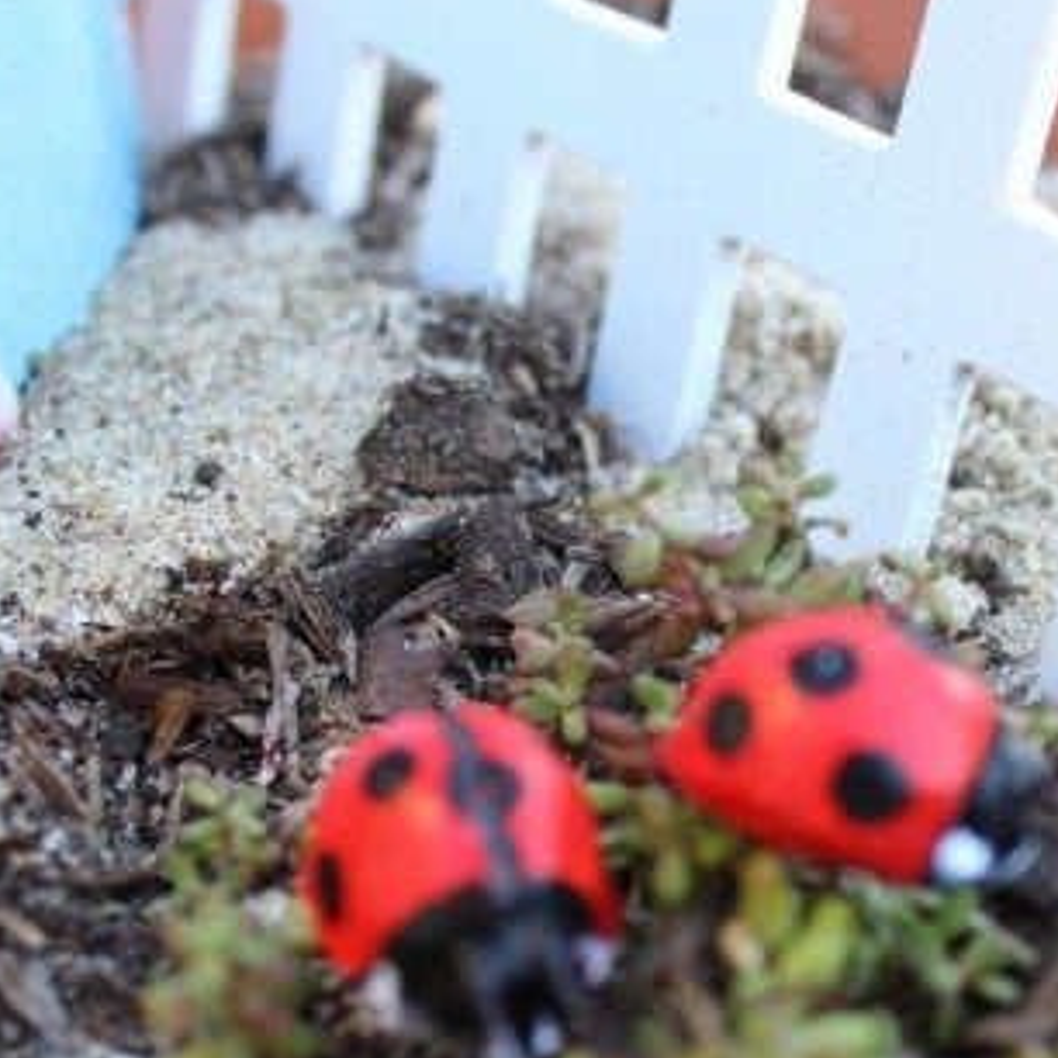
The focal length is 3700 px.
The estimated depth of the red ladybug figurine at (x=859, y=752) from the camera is 20 cm.
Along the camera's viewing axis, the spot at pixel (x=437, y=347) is 27 cm out.
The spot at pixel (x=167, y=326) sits 27 cm from the camera.
